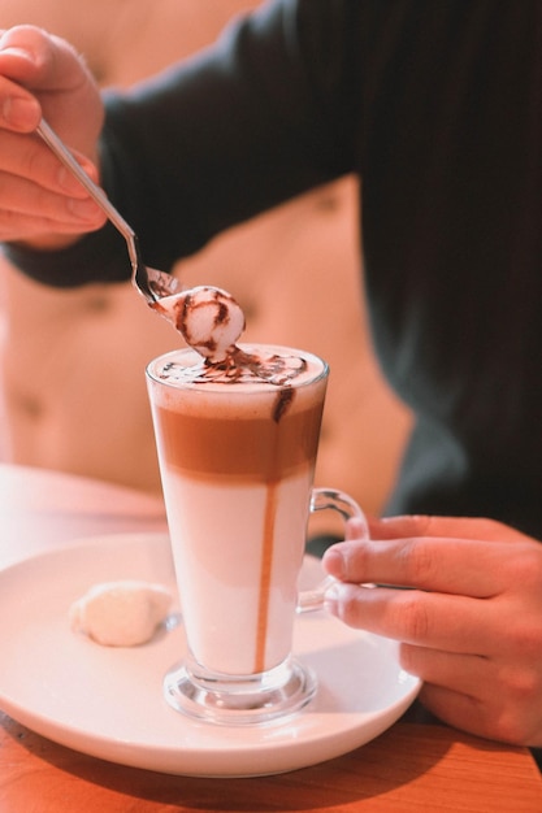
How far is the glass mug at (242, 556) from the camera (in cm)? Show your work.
Endpoints: (247, 343), (271, 719)
Real size ≈ 20.4 cm
Size in pixels = √((271 − 247)² + (719 − 343)²) = 377 px
Focal length ≈ 870 px
Distance from the camera = focal length × real size / size in pixels = 870 × 20.4 / 377 = 47.1 cm
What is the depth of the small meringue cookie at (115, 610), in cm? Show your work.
Endpoints: (70, 611), (174, 611)
Real size ≈ 6.4 cm
Size in pixels = 174 − 70 = 104 px
Distance from the camera = focal length × real size / size in pixels = 870 × 6.4 / 104 = 53.5 cm
